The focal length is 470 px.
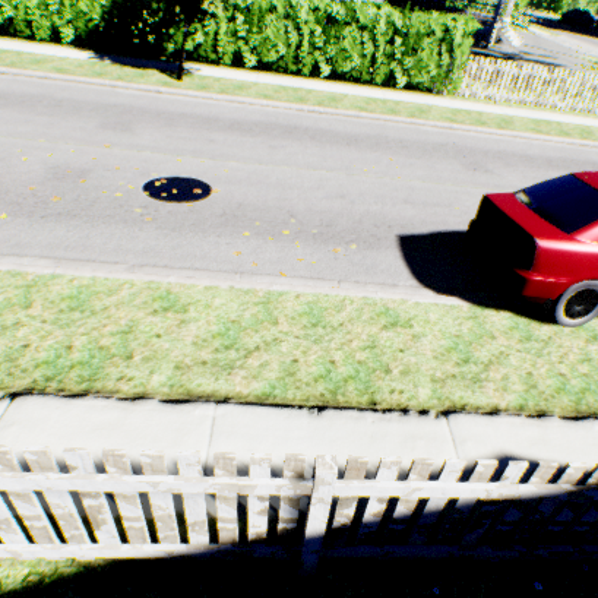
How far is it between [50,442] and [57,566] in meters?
1.06

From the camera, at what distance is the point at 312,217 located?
26.6ft

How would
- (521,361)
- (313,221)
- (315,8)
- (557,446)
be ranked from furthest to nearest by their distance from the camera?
(315,8) → (313,221) → (521,361) → (557,446)

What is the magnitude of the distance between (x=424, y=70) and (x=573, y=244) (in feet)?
42.5

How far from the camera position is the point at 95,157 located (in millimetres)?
9269

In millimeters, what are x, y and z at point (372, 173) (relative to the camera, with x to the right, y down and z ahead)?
(1570, -2599, 10070)

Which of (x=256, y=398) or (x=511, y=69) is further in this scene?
(x=511, y=69)

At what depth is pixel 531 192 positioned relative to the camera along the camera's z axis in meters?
6.38

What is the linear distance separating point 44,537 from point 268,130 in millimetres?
10279

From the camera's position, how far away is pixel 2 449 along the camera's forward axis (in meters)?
2.49

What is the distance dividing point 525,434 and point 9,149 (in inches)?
380

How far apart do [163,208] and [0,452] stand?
19.1 feet

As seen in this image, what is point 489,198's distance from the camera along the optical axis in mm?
6451

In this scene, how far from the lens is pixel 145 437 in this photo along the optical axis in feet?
13.3

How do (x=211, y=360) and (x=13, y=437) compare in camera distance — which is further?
(x=211, y=360)

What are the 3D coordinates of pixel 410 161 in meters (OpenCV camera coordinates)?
(2.58, -3.11, 10.95)

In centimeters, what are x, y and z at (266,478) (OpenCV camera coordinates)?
(-18, 105, 265)

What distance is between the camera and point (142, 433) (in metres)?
4.08

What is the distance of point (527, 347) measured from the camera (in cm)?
548

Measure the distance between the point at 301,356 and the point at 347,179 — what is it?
5585 millimetres

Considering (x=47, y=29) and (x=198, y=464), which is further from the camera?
(x=47, y=29)

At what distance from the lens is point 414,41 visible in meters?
15.9

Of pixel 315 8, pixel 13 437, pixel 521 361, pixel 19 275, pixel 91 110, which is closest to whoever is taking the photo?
pixel 13 437
